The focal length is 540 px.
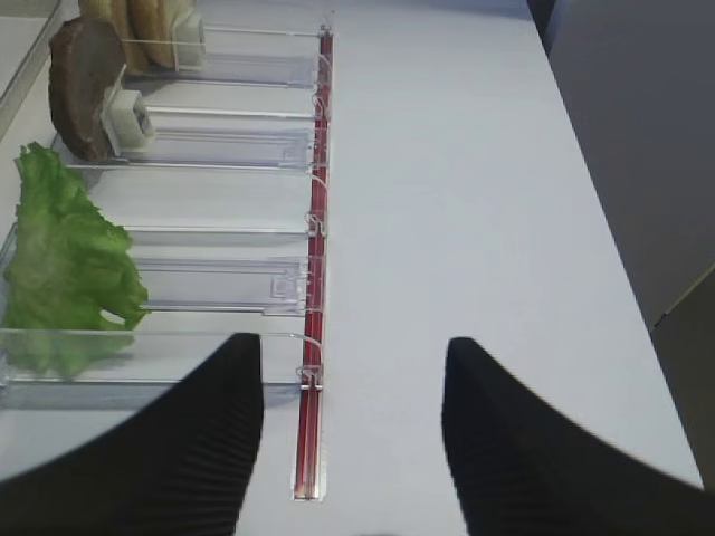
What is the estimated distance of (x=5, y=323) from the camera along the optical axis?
28.4cm

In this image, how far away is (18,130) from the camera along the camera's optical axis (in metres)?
0.393

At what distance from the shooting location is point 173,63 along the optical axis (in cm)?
43.4

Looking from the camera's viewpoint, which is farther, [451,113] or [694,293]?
[694,293]

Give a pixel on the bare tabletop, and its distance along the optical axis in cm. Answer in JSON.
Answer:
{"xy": [480, 190], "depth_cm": 39.4}

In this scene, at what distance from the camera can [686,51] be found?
0.588 m

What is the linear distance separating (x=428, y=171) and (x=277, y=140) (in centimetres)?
11.6

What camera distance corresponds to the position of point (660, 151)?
0.700 metres

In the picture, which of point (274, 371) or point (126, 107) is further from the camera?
point (126, 107)

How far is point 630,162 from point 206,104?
0.552 meters

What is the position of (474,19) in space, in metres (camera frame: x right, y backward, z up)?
(0.110, -0.530, 0.224)

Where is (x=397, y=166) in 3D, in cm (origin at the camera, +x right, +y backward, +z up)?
(2.7, -40.4, 6.2)

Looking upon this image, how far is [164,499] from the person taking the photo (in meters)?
0.064

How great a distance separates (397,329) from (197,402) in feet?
0.795

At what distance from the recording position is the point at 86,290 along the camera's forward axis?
0.881 ft

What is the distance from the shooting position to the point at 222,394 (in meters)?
0.090

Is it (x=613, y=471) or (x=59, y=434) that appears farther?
(x=59, y=434)

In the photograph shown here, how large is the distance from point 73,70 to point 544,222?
311 millimetres
